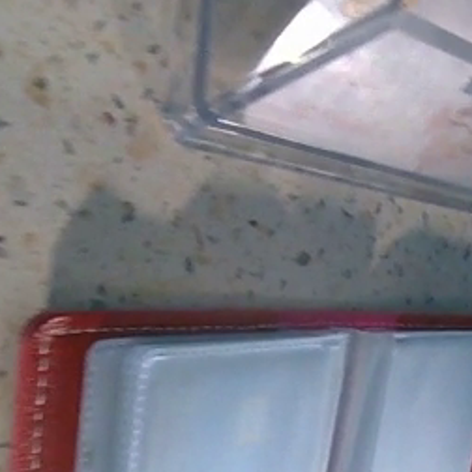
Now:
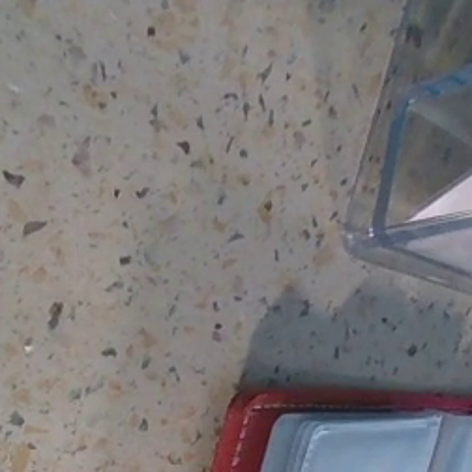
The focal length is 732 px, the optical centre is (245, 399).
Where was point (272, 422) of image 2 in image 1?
[85, 350]
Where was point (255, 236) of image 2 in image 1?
[29, 123]
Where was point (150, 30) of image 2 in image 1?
out of view
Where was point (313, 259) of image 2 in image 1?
[128, 150]
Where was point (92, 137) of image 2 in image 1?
out of view
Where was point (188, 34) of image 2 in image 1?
out of view
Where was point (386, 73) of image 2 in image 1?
out of view
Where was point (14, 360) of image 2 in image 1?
out of view
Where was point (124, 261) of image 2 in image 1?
out of view
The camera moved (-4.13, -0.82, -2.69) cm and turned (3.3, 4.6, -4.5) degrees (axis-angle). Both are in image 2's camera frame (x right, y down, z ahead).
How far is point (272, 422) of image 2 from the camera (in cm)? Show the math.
In image 1: (85, 350)
Lens distortion: small
Corrected for the turn = (85, 350) rotated by (-3.3, -4.6, 4.5) degrees = (26, 377)
Disparity in x = 26 - 272 = -246 px
Pixels from centre = 26 - 245 = -219 px
Depth = (focal length · move right - pixels from centre · move ahead) / disparity = (732 · (-4.13) - (-219) · (-2.69)) / (-246) = (-3023.16 - 589.11) / (-246) = -3612.27 / (-246) = 14.7 cm
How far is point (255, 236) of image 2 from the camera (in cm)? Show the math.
In image 1: (29, 123)
Lens distortion: small
Corrected for the turn = (29, 123) rotated by (-3.3, -4.6, 4.5) degrees = (-10, 145)
Disparity in x = -10 - 255 = -265 px
Pixels from centre = -10 - 245 = -255 px
Depth = (focal length · move right - pixels from centre · move ahead) / disparity = (732 · (-4.13) - (-255) · (-2.69)) / (-265) = (-3023.16 - 685.95) / (-265) = -3709.11 / (-265) = 14.0 cm
